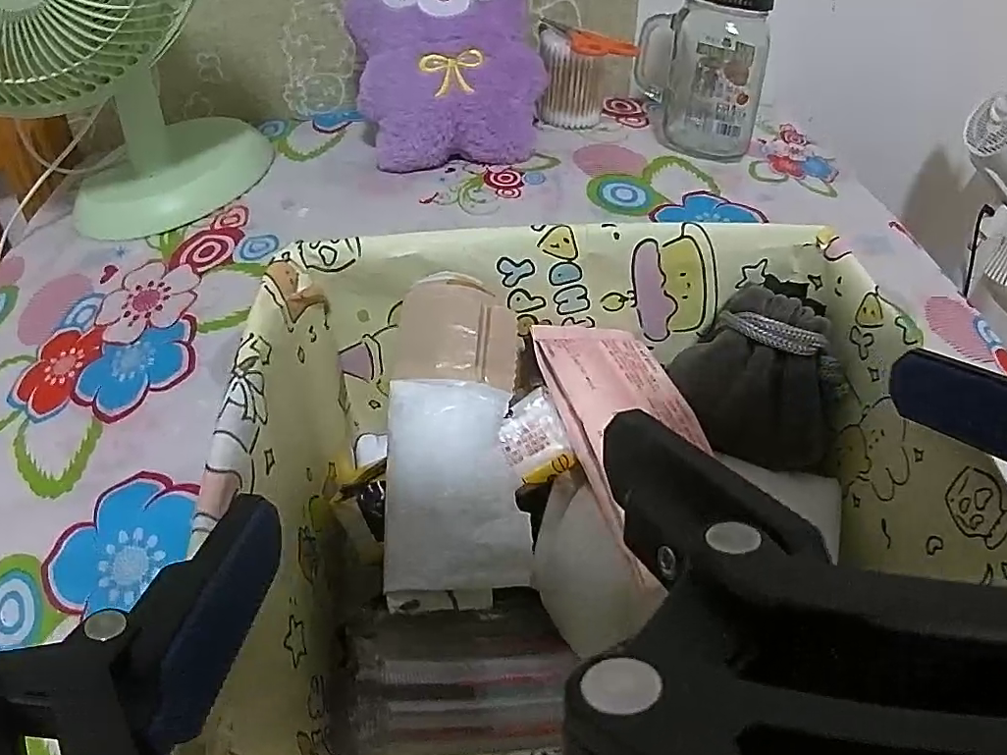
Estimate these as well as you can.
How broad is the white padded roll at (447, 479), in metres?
0.032 metres
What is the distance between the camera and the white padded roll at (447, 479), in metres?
0.147 metres
